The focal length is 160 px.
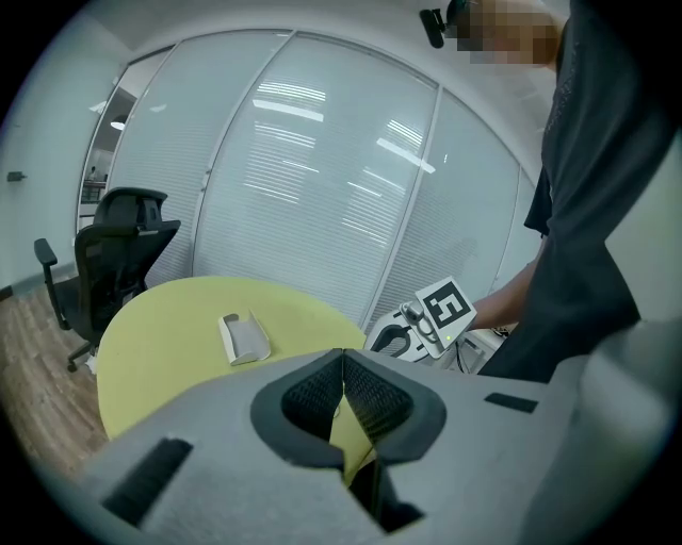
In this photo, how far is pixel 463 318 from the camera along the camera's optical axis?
177mm

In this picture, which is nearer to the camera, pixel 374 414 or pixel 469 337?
pixel 374 414

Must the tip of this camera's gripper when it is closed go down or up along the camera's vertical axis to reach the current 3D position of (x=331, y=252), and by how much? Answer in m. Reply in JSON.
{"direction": "up", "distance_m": 0.146}

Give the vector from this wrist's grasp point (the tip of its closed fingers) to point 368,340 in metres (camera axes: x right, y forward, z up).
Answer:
(0.038, 0.152, -0.067)

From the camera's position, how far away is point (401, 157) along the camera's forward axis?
77.4 centimetres

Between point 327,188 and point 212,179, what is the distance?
62.9cm

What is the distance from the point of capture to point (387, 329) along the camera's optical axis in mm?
258

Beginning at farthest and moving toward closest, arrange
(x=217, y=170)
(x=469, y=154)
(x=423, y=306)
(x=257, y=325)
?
1. (x=469, y=154)
2. (x=217, y=170)
3. (x=257, y=325)
4. (x=423, y=306)

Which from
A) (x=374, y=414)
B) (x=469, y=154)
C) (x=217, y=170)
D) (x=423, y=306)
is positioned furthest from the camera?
(x=469, y=154)

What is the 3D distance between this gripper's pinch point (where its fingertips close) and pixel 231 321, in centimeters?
43.5

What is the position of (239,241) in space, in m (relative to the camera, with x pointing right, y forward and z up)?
(-0.537, 0.757, 0.154)

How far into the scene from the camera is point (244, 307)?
49.6cm

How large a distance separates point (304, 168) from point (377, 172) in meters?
0.389

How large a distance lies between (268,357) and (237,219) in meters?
0.712

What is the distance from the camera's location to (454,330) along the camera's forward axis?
0.180 metres

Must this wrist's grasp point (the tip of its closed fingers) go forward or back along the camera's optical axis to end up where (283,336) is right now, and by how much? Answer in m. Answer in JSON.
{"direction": "forward", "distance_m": 0.328}

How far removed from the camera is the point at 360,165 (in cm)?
76.0

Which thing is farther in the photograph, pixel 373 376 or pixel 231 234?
pixel 231 234

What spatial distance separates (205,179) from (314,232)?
26.44 inches

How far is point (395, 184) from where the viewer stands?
81.0 cm

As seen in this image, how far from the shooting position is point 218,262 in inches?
29.97

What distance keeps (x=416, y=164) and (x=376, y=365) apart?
107.2cm

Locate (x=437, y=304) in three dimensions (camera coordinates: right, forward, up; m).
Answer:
(0.138, 0.209, -0.050)

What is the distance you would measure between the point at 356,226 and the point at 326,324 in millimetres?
520

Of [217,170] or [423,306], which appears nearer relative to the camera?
[423,306]

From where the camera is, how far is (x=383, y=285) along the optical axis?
918mm

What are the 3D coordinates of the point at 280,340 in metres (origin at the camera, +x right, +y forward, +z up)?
(-0.172, 0.419, -0.199)
